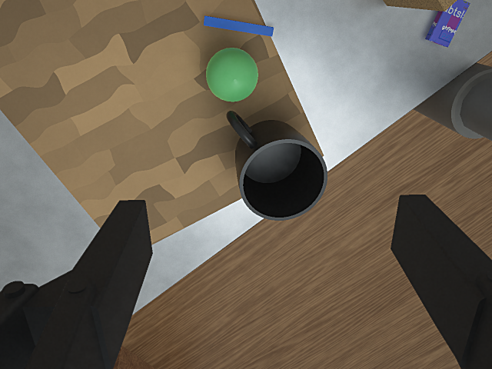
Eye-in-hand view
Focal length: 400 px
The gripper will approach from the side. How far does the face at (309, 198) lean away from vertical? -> approx. 1 deg
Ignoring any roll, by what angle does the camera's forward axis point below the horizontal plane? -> approx. 63 deg
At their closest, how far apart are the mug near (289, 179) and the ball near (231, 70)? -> approx. 1.0 cm
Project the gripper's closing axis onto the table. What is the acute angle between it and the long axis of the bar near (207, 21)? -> approx. 10 deg
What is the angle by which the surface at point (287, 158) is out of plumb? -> approx. 90 deg
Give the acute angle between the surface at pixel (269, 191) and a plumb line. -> approx. 5 deg
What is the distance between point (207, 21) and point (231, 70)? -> approx. 6.8 cm
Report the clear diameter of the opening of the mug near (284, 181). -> approx. 9.0 cm
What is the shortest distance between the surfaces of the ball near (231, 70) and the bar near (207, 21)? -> approx. 2.2 cm
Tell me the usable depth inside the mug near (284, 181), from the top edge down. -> approx. 8.1 cm
